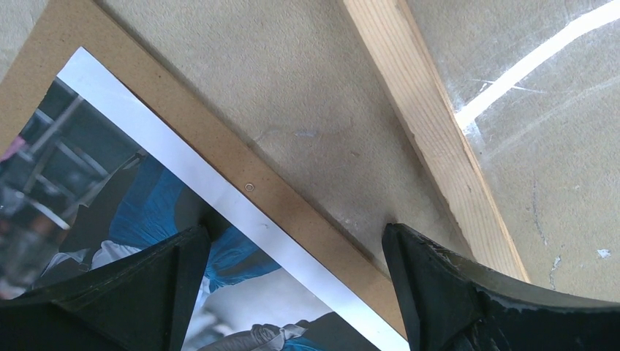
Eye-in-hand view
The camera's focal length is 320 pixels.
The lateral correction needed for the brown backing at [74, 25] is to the left.
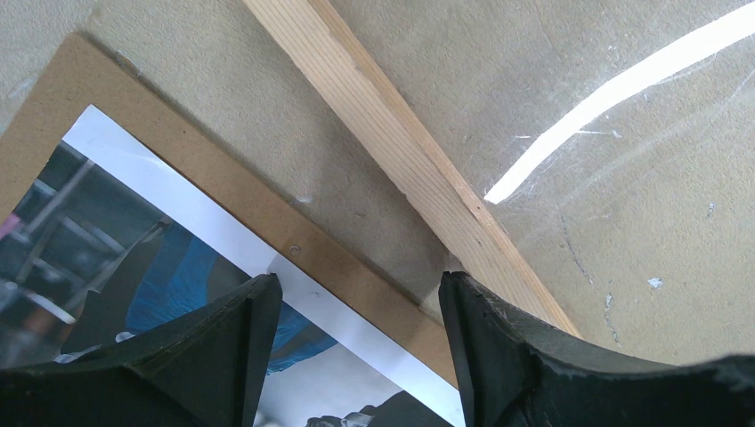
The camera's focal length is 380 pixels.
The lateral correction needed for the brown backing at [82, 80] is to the left.
